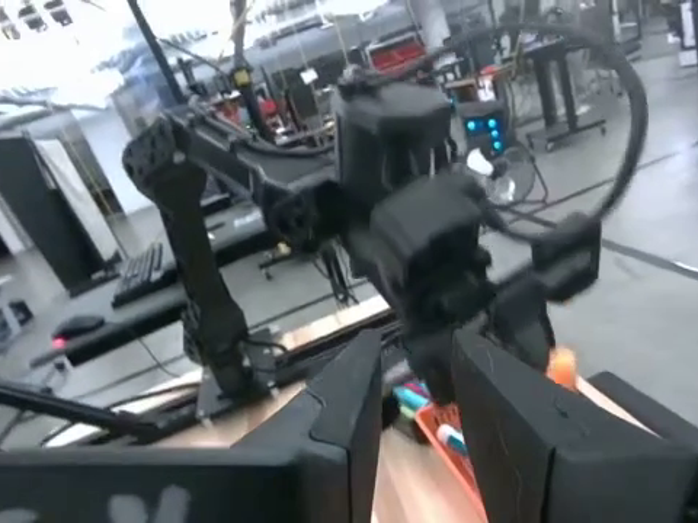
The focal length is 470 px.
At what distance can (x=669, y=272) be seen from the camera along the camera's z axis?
212.4 centimetres

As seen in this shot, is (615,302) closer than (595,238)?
No

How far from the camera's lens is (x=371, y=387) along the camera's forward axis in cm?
7.8

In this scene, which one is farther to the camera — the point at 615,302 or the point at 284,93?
the point at 284,93

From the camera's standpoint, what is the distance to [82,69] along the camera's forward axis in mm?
4532

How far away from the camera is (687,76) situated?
5149 millimetres

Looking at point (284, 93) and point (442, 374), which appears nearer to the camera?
point (442, 374)

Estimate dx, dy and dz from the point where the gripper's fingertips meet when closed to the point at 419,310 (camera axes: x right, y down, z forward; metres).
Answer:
(0.023, 0.008, 0.148)

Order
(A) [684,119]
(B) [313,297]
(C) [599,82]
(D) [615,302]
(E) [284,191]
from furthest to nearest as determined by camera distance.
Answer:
(C) [599,82] > (A) [684,119] > (B) [313,297] > (D) [615,302] > (E) [284,191]

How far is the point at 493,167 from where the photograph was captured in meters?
3.48

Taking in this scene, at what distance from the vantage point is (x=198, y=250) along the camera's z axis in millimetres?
601

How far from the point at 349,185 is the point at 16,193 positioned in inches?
163.87

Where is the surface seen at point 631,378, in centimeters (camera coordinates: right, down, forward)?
(101.0, 41.8, 162.7)

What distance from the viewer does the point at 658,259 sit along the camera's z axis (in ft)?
7.39

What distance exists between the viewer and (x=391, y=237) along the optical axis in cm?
23.7

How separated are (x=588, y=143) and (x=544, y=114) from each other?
572 millimetres

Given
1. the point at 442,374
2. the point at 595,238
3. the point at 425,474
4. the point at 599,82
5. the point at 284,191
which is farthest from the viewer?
the point at 599,82

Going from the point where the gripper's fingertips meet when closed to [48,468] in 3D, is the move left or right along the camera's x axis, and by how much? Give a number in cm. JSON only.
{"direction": "left", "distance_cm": 3.9}

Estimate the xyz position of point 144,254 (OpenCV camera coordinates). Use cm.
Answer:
(-63.4, -2.0, 149.4)

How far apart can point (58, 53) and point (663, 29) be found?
6.24 m

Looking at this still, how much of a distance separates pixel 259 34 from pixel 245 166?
4567 millimetres

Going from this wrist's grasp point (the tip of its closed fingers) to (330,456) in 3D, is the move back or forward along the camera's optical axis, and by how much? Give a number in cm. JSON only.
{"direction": "back", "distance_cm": 5.6}

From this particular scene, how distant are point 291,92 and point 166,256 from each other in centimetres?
365.0

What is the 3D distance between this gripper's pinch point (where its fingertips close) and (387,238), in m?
0.14

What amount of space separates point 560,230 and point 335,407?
22.8 cm

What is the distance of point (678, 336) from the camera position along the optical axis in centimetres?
173.8

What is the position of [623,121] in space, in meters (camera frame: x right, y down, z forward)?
(2.701, -1.384, 4.502)
